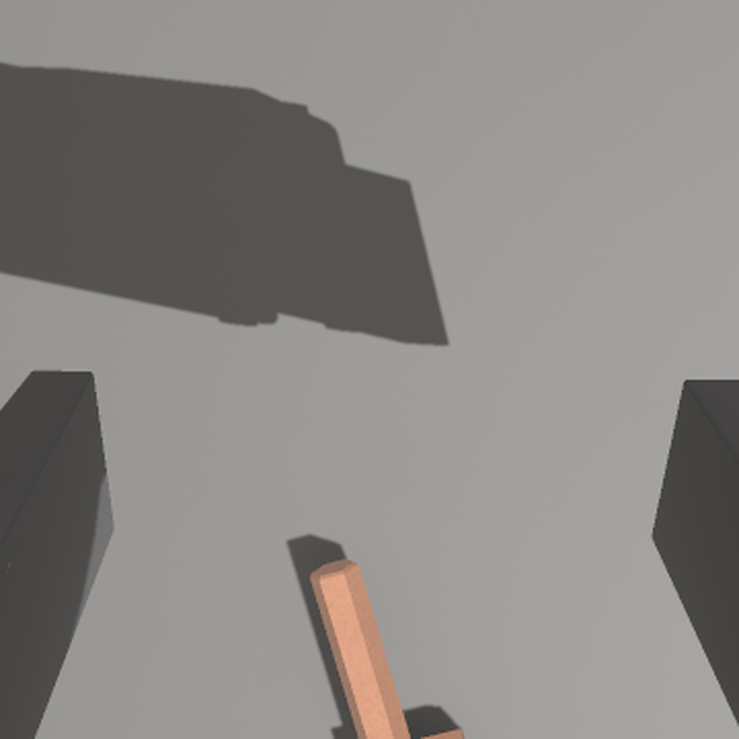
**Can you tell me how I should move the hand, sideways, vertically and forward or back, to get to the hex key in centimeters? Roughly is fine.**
Looks like 0 centimeters left, 5 centimeters down and 2 centimeters forward.

